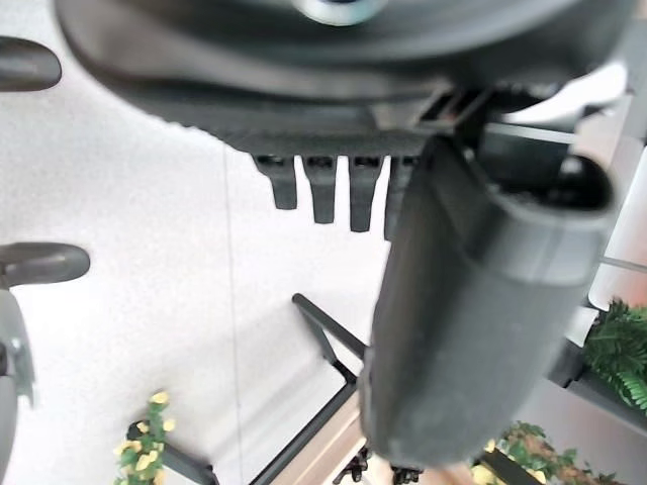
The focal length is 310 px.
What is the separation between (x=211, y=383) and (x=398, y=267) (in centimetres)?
79.2

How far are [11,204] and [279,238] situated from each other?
1.478 ft

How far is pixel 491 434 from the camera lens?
7.3 centimetres

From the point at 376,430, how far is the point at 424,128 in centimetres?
7.6

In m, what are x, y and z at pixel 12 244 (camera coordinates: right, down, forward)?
(-0.481, -0.012, 0.445)

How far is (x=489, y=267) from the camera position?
51mm

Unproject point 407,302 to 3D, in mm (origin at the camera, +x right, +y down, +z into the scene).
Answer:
(15, 11, 66)

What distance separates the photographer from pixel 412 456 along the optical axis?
7.9 centimetres

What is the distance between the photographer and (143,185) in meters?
0.53

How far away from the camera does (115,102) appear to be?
18.78 inches

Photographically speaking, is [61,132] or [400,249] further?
[61,132]

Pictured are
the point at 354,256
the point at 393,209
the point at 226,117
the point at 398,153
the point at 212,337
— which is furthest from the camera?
the point at 354,256

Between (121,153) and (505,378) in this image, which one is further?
(121,153)

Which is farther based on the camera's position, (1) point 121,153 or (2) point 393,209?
(1) point 121,153

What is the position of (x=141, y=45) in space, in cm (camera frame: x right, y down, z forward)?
(-3.1, -3.2, 4.8)

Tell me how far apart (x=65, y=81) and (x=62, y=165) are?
0.390 ft

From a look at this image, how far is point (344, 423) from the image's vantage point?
0.50 metres

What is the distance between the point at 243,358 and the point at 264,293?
175mm

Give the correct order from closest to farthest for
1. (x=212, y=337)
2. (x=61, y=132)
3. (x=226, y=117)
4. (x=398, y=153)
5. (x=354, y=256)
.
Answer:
1. (x=226, y=117)
2. (x=398, y=153)
3. (x=61, y=132)
4. (x=212, y=337)
5. (x=354, y=256)

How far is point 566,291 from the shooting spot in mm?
52

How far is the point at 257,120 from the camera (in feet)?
0.20

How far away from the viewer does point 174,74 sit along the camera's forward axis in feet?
0.17

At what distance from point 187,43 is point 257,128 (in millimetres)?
21
